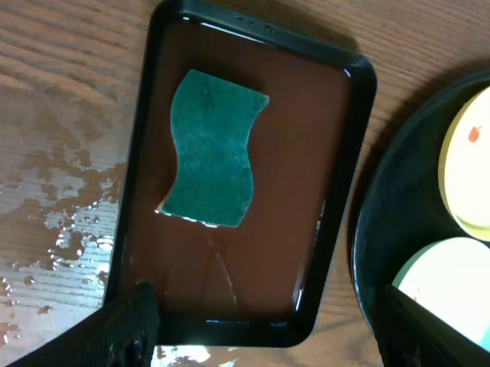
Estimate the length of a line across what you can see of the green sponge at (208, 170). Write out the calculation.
Actual size ≈ 11.4 cm
Endpoints: (200, 221), (224, 81)
Size in the image = √((224 − 200)² + (221 − 81)²) = 142 px
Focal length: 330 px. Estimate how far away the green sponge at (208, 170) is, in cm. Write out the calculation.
Depth = focal length × actual size ÷ size in the image = 330 × 11.4 ÷ 142 = 26.5 cm
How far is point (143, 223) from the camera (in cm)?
28.7
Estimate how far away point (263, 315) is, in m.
0.338
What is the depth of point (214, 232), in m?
0.307
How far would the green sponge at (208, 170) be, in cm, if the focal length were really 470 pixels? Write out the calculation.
Depth = focal length × actual size ÷ size in the image = 470 × 11.4 ÷ 142 = 37.7 cm
